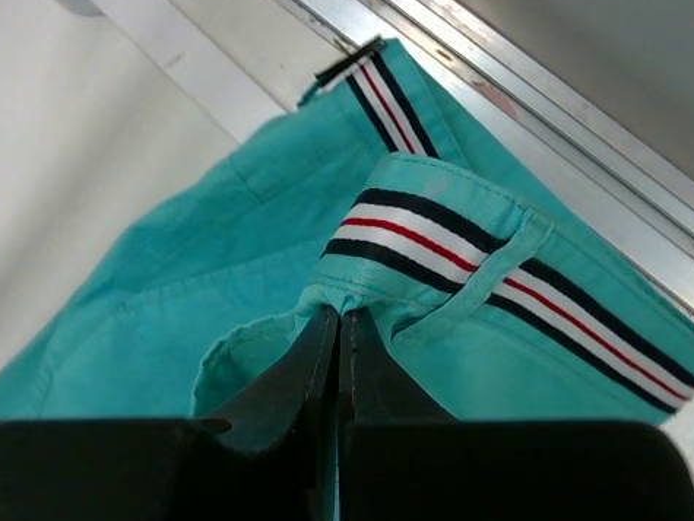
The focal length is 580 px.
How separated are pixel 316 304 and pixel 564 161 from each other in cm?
19.5

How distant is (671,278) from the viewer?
0.922 ft

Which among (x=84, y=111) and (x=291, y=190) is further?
(x=84, y=111)

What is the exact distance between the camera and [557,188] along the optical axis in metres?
0.290

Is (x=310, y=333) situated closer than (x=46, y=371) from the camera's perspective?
Yes

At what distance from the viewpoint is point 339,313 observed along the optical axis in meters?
0.137

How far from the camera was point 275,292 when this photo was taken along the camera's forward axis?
0.292m

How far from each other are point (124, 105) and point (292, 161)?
11.8cm

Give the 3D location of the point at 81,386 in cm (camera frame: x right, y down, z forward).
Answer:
(-14.0, 6.6, 30.9)

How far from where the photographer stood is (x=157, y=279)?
0.993 ft

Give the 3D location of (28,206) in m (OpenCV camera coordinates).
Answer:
(-0.184, -0.031, 0.336)

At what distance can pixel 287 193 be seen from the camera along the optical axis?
0.917 feet

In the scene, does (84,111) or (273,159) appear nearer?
(273,159)

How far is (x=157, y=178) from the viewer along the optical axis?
32.0 centimetres

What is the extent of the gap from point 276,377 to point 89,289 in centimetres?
24.7

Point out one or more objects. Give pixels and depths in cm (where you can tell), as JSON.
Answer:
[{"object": "striped waistband", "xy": [481, 260]}, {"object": "metal strip", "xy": [598, 178], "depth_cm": 28.8}]

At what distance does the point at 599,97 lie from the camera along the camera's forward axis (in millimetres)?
285

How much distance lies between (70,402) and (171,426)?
31.4 cm
